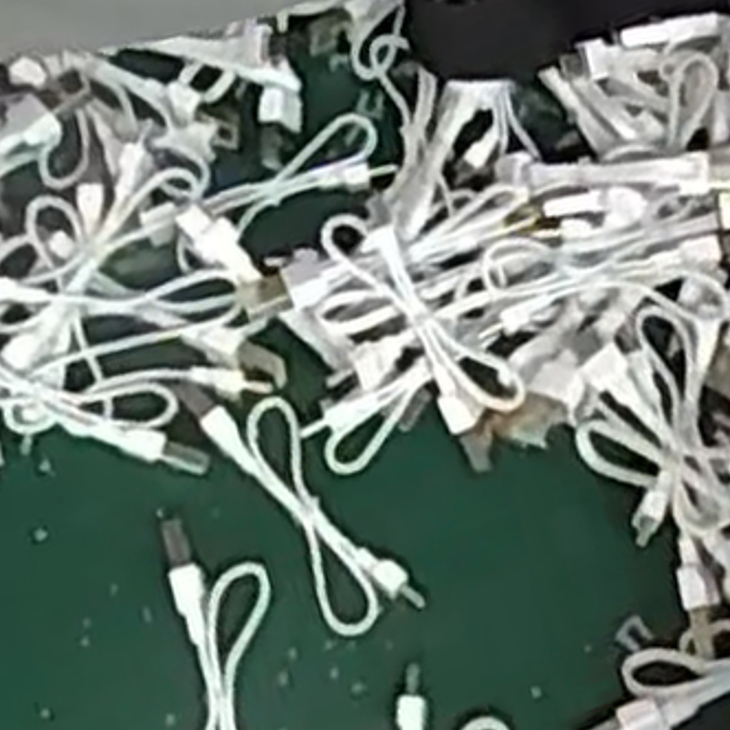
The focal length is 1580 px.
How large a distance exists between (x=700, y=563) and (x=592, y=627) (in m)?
0.032

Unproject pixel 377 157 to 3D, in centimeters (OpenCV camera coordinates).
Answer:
(0.3, -5.7, 43.4)

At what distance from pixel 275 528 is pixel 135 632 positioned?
41 millimetres

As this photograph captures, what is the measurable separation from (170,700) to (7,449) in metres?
0.075

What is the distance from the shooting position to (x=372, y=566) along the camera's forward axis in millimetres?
404

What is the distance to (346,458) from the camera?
41.4cm

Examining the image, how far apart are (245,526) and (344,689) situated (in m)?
0.047

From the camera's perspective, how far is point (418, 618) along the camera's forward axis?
40.2 centimetres

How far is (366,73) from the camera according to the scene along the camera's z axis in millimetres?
446

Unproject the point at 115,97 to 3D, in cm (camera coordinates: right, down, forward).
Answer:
(-6.8, -7.4, 44.1)

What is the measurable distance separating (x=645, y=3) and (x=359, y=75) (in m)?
0.084

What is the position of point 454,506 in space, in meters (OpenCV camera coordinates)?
(0.023, 0.036, 0.411)

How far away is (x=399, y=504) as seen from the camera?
1.352ft

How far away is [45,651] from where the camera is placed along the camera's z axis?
408mm

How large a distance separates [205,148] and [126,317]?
0.172 ft

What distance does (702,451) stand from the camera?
1.282 ft

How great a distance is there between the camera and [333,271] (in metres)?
0.408

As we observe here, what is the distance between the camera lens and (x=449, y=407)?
405 millimetres
